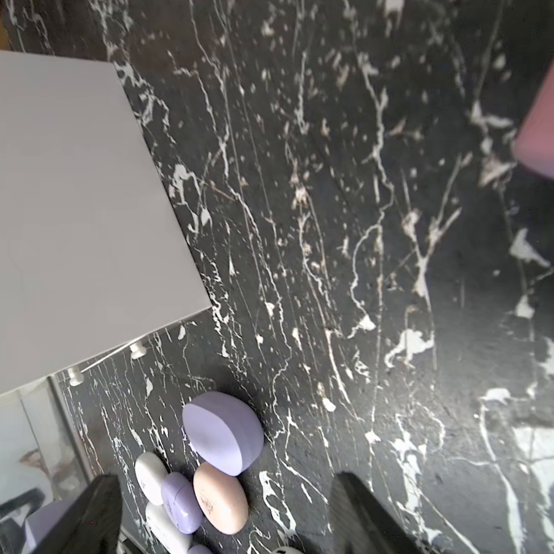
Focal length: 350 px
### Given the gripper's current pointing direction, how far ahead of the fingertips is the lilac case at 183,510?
about 13.2 cm

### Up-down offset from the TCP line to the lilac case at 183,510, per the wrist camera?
20.9 cm down

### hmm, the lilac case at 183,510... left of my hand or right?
left

